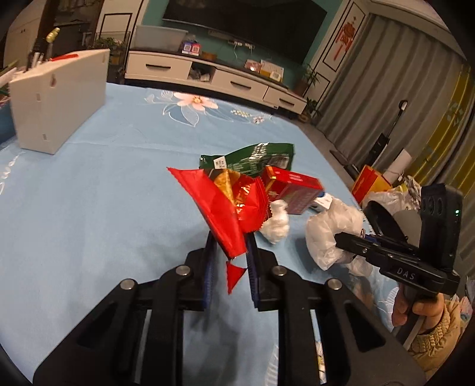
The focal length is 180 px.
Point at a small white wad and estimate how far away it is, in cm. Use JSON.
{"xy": [276, 221], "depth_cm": 18.2}
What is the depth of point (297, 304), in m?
0.06
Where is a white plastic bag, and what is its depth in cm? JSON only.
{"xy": [330, 234], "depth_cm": 16.1}
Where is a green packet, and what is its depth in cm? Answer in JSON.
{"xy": [252, 157], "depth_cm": 22.0}
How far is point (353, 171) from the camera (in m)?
1.69
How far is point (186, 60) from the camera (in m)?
1.29
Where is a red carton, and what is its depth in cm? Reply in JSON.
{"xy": [292, 187], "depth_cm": 20.5}
